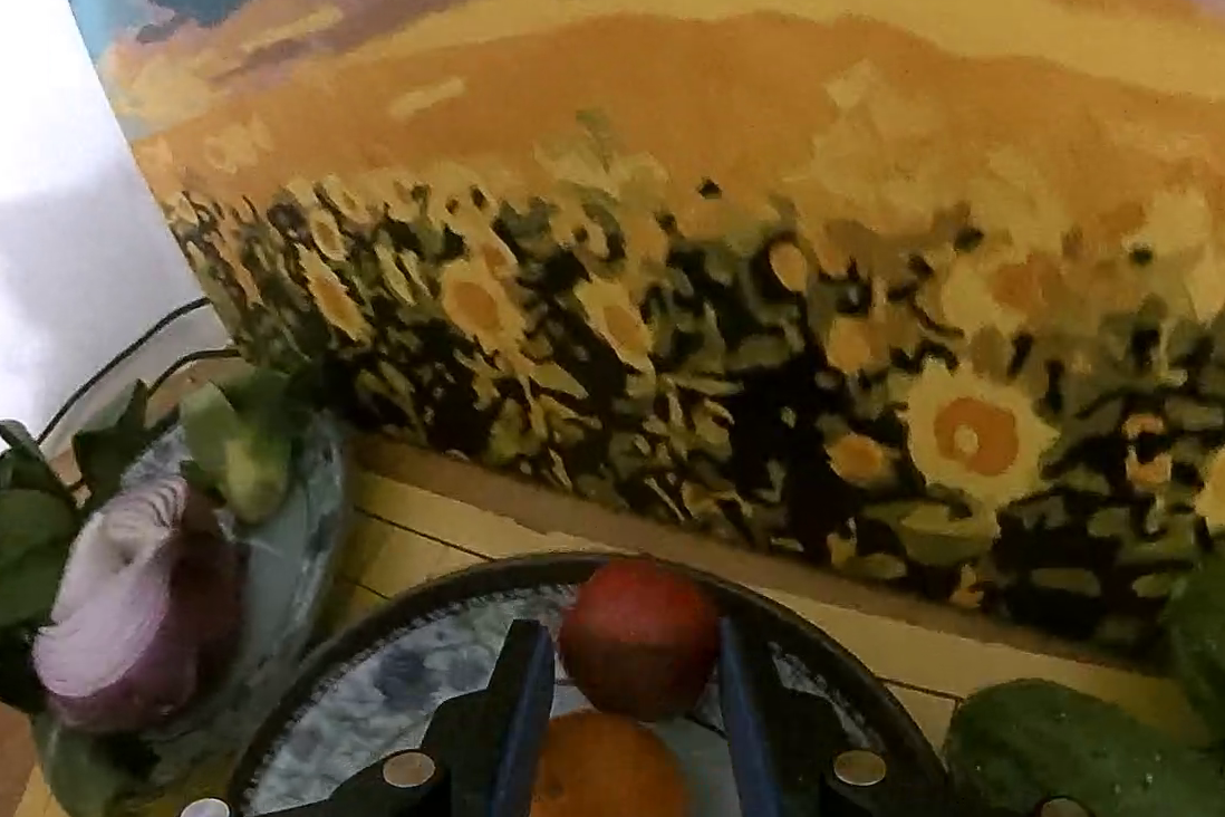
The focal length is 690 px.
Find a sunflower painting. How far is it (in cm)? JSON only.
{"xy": [751, 272], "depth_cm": 11.2}
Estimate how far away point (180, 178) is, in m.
0.181
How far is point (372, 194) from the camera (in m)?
0.143
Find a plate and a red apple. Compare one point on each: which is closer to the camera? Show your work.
Plate: pixel (372, 697), depth ≈ 15.5 cm
Red apple: pixel (642, 652), depth ≈ 11.5 cm
Depths: 11.5 < 15.5
Closer: red apple
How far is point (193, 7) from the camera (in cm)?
11.9
